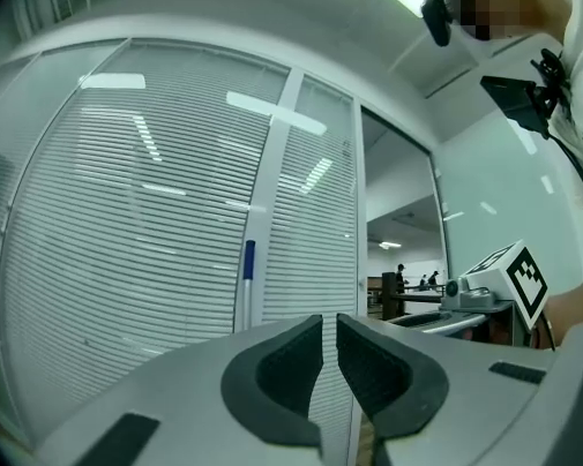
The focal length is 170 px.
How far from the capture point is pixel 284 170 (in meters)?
0.735

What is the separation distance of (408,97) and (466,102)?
78.8 centimetres

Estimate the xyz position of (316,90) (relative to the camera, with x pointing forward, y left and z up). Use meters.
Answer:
(0.926, -0.125, 0.927)

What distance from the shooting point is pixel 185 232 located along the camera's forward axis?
0.578 metres

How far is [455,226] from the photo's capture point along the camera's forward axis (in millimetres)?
1011

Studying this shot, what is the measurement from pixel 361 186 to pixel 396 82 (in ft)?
6.061

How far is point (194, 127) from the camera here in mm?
656

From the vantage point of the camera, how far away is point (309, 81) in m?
0.928

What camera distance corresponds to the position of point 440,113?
4.810 feet

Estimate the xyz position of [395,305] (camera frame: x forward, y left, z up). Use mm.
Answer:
(1975, -1362, -1004)

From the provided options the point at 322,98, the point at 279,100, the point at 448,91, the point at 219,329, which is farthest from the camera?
the point at 448,91

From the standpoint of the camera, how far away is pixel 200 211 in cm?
60.7

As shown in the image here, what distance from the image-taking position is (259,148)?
725 millimetres

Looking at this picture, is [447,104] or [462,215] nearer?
[462,215]

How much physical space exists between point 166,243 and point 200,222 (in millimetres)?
136

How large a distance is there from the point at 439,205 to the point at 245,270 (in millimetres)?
1594

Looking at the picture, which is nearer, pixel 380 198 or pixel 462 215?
pixel 462 215

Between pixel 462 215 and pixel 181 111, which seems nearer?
pixel 181 111

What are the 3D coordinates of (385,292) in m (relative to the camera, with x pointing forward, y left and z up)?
(2.192, -1.316, -0.882)

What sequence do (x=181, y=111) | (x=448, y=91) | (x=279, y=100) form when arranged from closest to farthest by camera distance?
1. (x=181, y=111)
2. (x=279, y=100)
3. (x=448, y=91)

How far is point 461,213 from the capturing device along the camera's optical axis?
3.179ft

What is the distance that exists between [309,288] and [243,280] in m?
0.252

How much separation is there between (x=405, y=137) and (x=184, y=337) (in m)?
1.928
